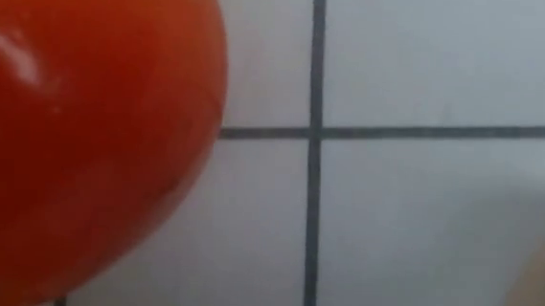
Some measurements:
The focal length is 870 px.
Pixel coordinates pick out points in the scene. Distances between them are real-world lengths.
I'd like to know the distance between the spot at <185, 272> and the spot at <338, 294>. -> Roughly 3.1 centimeters.
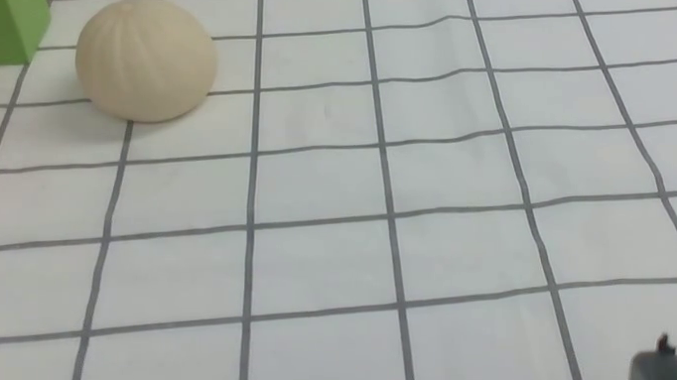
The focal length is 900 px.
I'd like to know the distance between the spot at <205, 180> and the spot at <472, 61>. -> Roughly 12.5 centimeters.
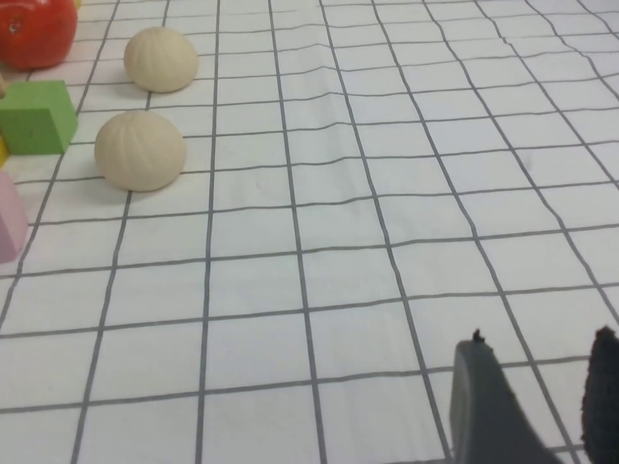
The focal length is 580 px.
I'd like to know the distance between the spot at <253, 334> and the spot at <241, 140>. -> Roughly 16.2 centimeters.
